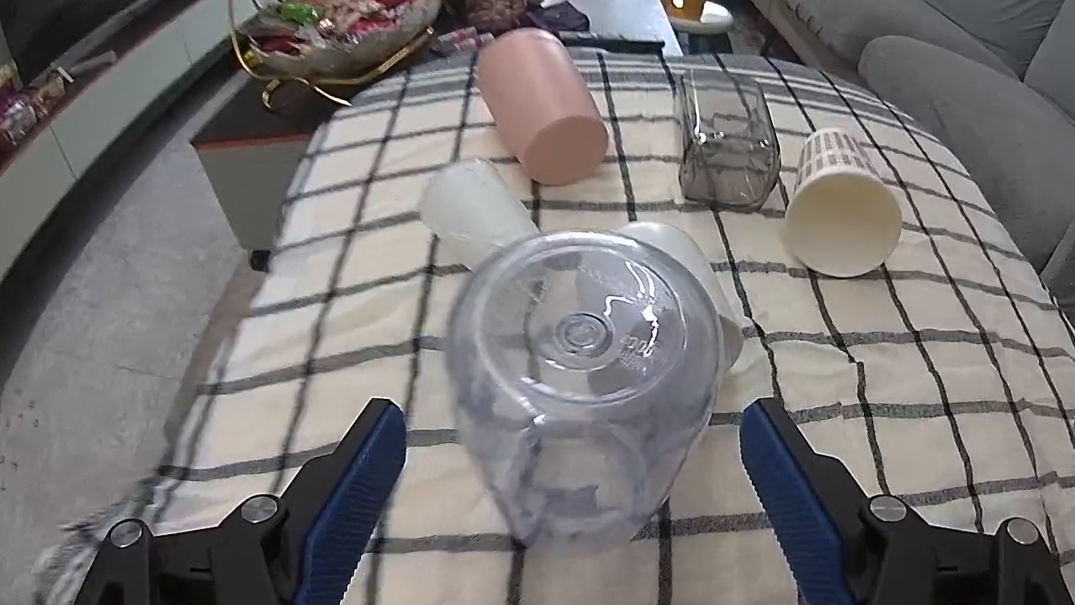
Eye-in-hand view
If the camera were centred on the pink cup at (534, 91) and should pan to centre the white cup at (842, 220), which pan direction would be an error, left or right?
left
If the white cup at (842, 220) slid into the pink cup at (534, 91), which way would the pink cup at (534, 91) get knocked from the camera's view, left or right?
left
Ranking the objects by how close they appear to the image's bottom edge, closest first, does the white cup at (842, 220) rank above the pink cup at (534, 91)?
yes
